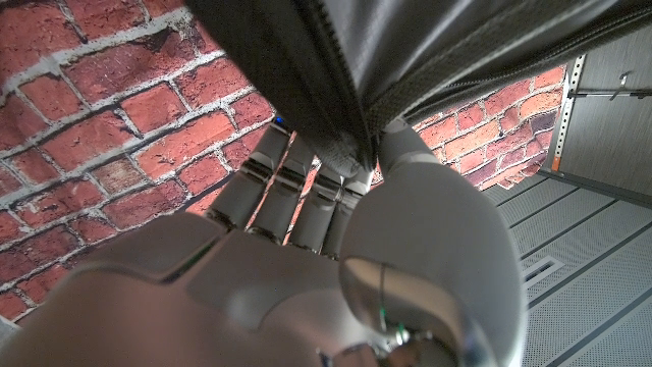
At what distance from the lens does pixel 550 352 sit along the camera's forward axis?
1.004 metres

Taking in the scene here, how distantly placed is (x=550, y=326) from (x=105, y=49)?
1763 mm

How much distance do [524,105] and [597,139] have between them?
54.41 inches

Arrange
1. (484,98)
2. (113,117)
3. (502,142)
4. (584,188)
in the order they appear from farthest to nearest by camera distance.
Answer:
1. (584,188)
2. (502,142)
3. (484,98)
4. (113,117)

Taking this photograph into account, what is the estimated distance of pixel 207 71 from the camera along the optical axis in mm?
429

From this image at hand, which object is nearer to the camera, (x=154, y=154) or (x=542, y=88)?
(x=154, y=154)

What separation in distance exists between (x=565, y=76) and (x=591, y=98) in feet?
3.919

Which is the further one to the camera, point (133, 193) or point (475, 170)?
point (475, 170)

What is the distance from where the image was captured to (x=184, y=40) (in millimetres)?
398

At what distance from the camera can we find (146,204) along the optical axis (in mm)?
472

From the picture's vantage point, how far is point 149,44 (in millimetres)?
384

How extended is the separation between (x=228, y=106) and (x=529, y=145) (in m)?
0.960

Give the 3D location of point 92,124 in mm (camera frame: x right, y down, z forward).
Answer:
(-410, -106, 391)

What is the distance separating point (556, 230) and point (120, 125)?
2.114m

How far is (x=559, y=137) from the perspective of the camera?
66.54 inches

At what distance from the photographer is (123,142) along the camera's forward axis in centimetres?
40.3

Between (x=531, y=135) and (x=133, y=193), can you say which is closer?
(x=133, y=193)

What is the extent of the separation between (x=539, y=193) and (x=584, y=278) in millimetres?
711

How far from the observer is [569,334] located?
1027 mm

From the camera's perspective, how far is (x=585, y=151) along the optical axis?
5.211 feet

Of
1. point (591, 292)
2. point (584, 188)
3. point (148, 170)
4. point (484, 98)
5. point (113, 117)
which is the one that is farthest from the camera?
point (584, 188)

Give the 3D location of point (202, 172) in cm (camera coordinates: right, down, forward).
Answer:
(-27.4, -3.7, 48.7)

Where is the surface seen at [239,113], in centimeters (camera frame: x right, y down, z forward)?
(-19.1, -15.3, 48.2)
